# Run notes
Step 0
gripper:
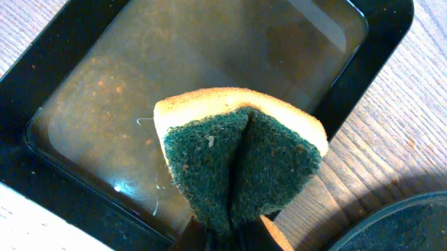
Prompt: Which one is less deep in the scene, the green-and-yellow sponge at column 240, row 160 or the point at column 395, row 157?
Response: green-and-yellow sponge at column 240, row 160

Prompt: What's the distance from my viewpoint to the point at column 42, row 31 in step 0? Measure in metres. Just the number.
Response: 0.129

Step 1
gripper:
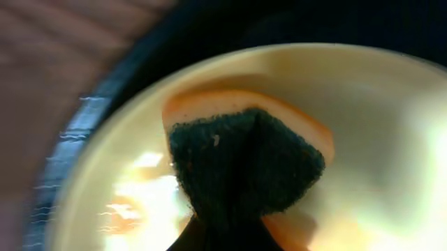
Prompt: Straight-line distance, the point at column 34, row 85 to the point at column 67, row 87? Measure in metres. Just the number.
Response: 0.015

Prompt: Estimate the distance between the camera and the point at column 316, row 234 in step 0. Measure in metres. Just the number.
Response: 0.210

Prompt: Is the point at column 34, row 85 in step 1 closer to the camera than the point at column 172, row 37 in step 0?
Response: Yes.

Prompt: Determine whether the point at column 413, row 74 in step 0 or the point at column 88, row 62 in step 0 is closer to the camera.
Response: point at column 88, row 62 in step 0

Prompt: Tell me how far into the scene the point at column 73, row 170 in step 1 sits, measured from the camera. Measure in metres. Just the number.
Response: 0.105

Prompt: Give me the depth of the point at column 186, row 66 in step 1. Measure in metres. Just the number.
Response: 0.095

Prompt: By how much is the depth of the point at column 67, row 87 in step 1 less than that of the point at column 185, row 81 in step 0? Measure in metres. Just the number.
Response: 0.084

